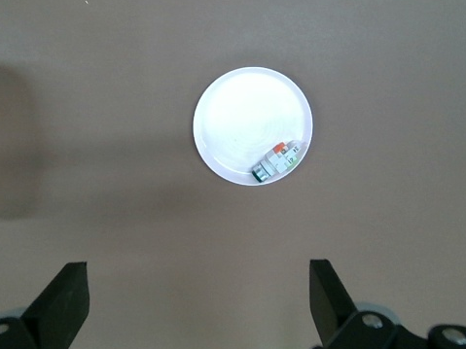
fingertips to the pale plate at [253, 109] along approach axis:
43.8 centimetres
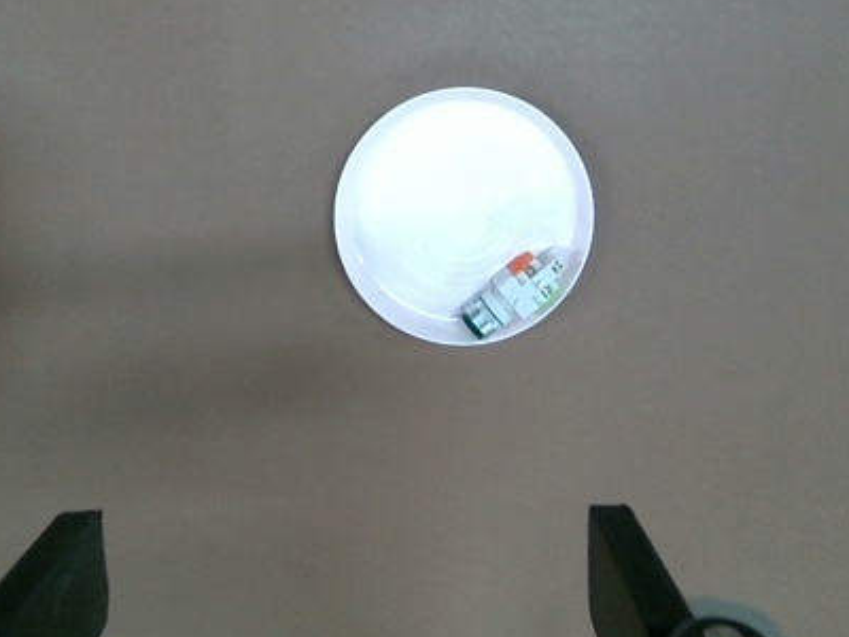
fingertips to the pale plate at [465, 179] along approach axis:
44.0 centimetres
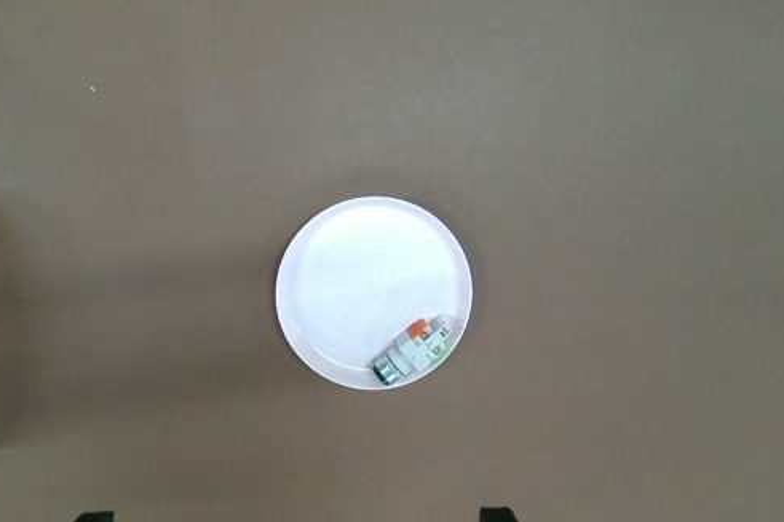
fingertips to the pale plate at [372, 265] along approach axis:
43.5 centimetres
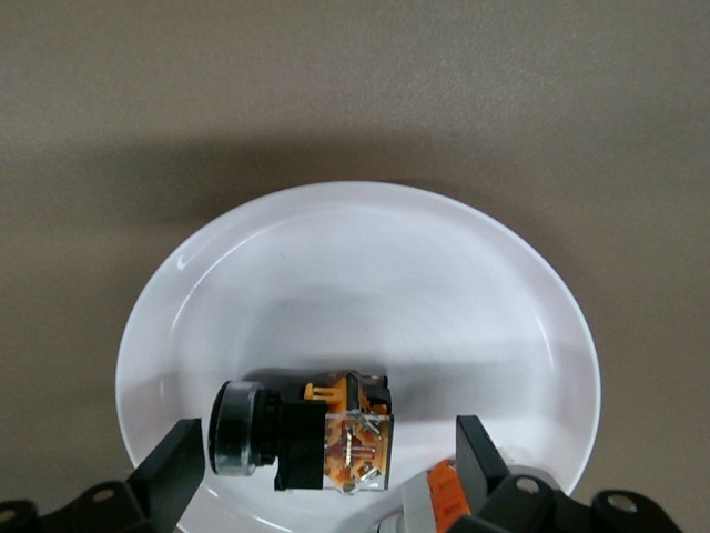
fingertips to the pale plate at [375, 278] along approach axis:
0.7 centimetres
